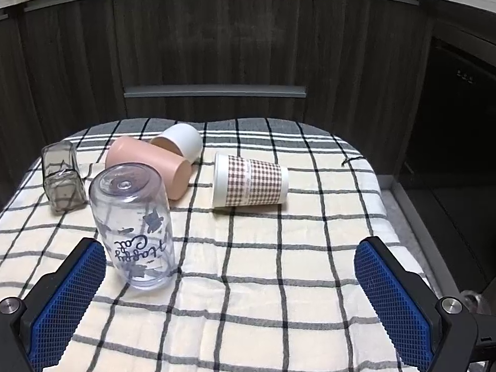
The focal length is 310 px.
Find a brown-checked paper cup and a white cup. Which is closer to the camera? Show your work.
Brown-checked paper cup: at (243, 182), depth ≈ 37.4 cm
White cup: at (181, 139), depth ≈ 44.6 cm
Comparison: 37.4 < 44.6
Answer: brown-checked paper cup
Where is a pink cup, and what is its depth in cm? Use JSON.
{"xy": [173, 168], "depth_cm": 39.3}
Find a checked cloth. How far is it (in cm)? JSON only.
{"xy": [263, 352], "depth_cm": 23.4}
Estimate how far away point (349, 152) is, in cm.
52.0
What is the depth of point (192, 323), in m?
0.260
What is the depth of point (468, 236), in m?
0.625
